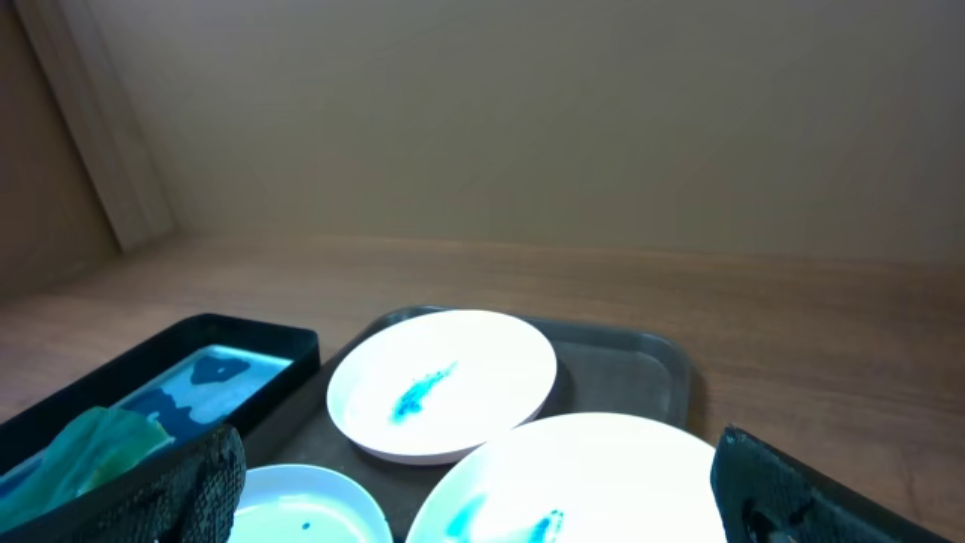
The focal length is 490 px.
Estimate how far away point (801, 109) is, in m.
0.478
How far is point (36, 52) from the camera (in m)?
0.779
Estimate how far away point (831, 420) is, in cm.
32.7
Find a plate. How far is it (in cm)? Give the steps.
Location: (444, 382)
Opposite edges: (344, 433), (540, 335)
Size in pixels = sqrt((540 - 344)^2 + (433 - 335)^2) = 219 px
Physical size ≈ 17.6 cm
Distance = focal length * physical size / size in pixels = 490 * 17.6 / 219 = 39.4 cm
